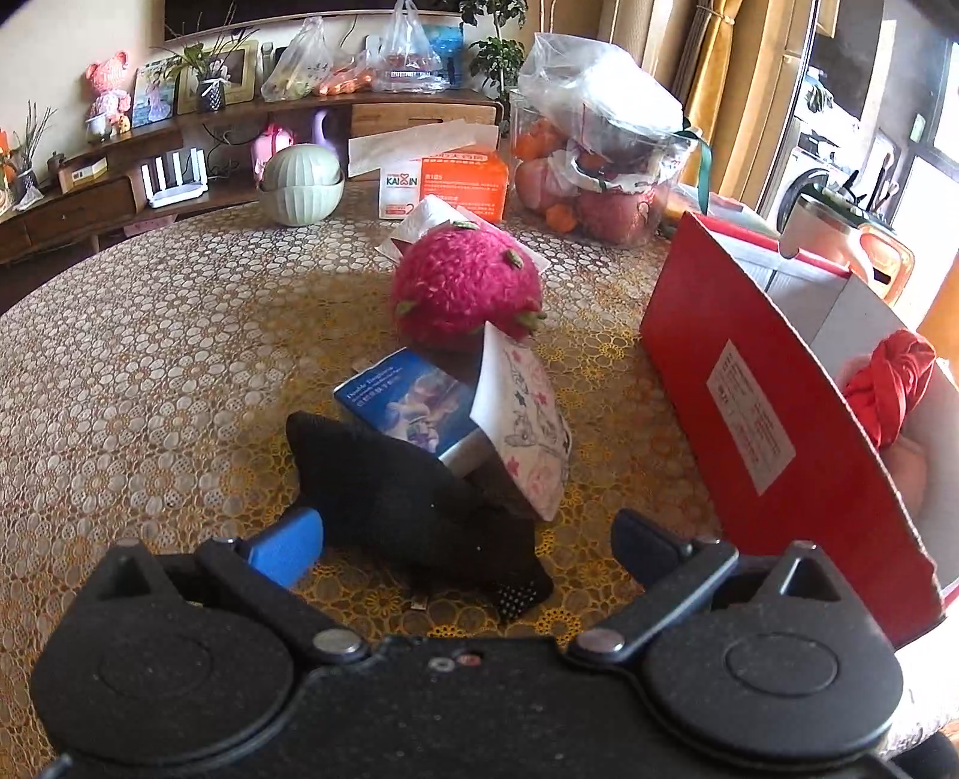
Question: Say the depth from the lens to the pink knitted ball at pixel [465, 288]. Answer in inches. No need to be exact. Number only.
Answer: 10

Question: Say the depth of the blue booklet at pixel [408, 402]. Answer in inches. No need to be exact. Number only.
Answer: 8

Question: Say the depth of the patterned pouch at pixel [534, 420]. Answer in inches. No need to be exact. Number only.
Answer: 9

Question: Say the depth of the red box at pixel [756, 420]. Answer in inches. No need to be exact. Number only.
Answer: 8

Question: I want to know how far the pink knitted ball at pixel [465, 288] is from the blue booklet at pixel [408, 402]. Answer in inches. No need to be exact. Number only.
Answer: 3

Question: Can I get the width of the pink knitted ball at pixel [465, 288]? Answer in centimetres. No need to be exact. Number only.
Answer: 9

